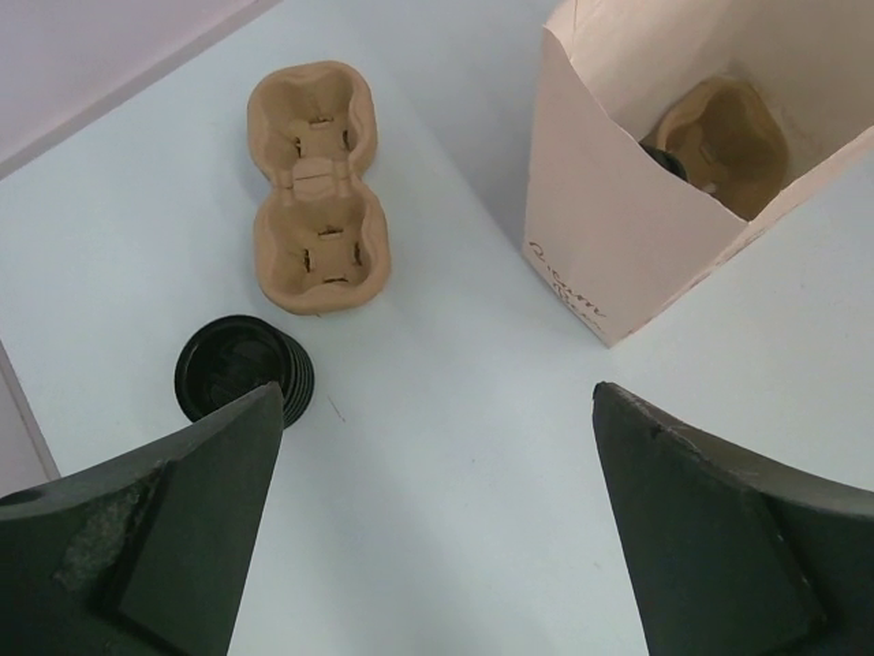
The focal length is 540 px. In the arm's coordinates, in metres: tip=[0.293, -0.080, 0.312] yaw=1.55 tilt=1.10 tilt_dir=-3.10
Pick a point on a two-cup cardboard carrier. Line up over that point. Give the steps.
Two-cup cardboard carrier: at (317, 192)
Going straight down, the gripper lands at: (482, 429)
Error right in the picture ~ -0.125 m
Error up in the picture ~ 0.186 m
Picture right, in the arm's axes = (cos(yaw), sin(yaw)) = (cos(1.55), sin(1.55)) = (0.021, 1.000)
Picture up, in the arm's axes = (-sin(yaw), cos(yaw)) = (-1.000, 0.021)
Move = error right * picture right + error up * picture up = -0.125 * (0.021, 1.000) + 0.186 * (-1.000, 0.021) = (-0.189, -0.121) m
New position = tip + move = (0.293, -0.080) + (-0.189, -0.121) = (0.104, -0.201) m
Length of the move = sqrt((-0.189)**2 + (-0.121)**2) = 0.224 m
Lined up to begin with (within 0.02 m)? 0.224 >= 0.02, so no
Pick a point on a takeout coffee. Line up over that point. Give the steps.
Takeout coffee: at (235, 366)
Going straight down, the gripper lands at: (482, 429)
Error right in the picture ~ -0.187 m
Error up in the picture ~ 0.047 m
Picture right, in the arm's axes = (cos(yaw), sin(yaw)) = (cos(1.55), sin(1.55)) = (0.021, 1.000)
Picture up, in the arm's axes = (-sin(yaw), cos(yaw)) = (-1.000, 0.021)
Move = error right * picture right + error up * picture up = -0.187 * (0.021, 1.000) + 0.047 * (-1.000, 0.021) = (-0.051, -0.186) m
New position = tip + move = (0.293, -0.080) + (-0.051, -0.186) = (0.242, -0.266) m
Length of the move = sqrt((-0.051)**2 + (-0.186)**2) = 0.193 m
Lined up to begin with (within 0.02 m)? 0.193 >= 0.02, so no
